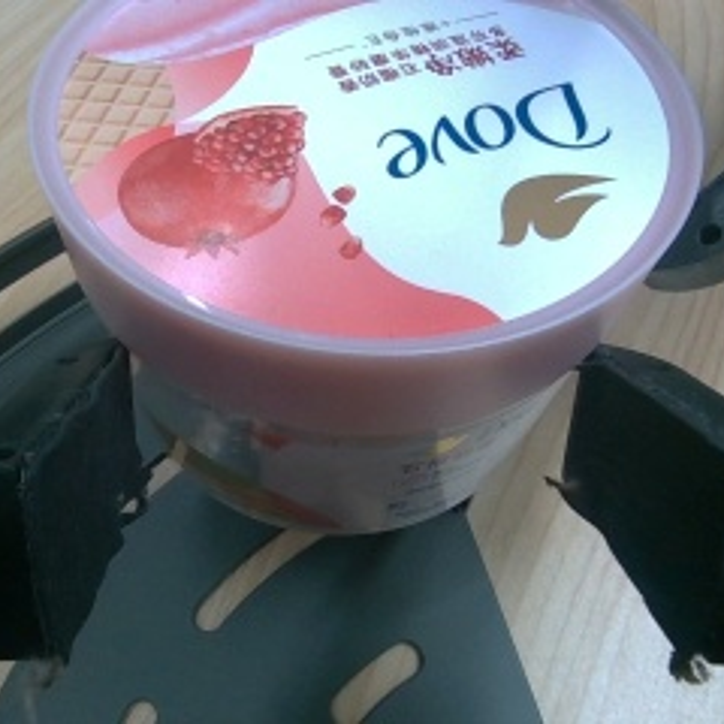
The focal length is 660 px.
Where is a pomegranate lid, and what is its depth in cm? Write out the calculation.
Location: (411, 170)
Endpoints: (43, 170), (698, 170)
Apparent span = 698 - 43 = 655 px
Real span ≈ 7.7 cm
Distance = focal length * real span / apparent span = 660 * 7.7 / 655 = 7.8 cm
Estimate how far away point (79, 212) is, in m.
0.07
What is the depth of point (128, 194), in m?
0.07
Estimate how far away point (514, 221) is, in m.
0.07
